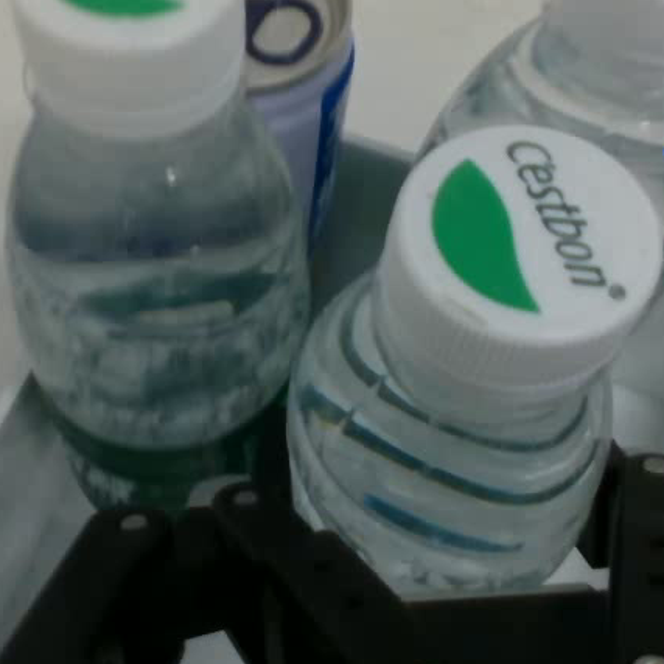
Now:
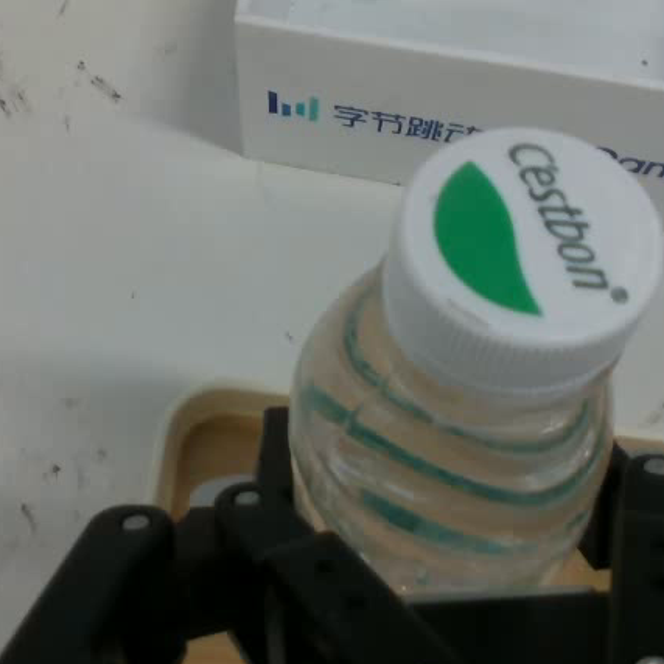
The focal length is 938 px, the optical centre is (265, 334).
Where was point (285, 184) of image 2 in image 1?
out of view
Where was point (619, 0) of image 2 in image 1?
hidden
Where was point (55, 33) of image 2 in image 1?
out of view
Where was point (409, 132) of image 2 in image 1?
out of view
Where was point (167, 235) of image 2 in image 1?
out of view
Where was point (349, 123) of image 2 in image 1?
out of view
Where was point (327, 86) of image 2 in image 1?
out of view
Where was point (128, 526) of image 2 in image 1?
on the gripper
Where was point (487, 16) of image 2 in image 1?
hidden
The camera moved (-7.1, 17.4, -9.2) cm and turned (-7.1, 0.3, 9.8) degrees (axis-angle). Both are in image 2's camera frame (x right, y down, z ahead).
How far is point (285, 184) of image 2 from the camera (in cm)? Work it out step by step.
Match in image 1: out of view, so can't triangulate
Depth ≈ 35.4 cm
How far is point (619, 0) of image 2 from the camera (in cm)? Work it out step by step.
Match in image 1: hidden, so can't triangulate
Depth ≈ 37.7 cm
